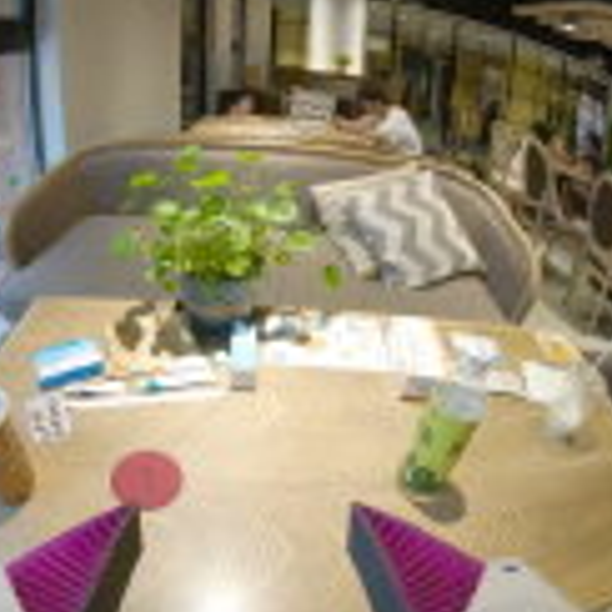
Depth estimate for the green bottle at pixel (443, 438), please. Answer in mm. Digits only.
439
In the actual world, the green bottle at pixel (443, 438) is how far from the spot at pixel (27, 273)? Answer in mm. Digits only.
1296
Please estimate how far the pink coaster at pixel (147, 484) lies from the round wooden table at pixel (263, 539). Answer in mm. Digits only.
154
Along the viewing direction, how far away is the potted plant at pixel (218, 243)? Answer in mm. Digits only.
634
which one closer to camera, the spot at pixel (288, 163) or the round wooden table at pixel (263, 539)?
round wooden table at pixel (263, 539)
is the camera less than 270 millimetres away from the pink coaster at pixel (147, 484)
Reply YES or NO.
NO
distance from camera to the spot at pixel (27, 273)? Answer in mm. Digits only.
1189
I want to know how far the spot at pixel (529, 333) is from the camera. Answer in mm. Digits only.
879
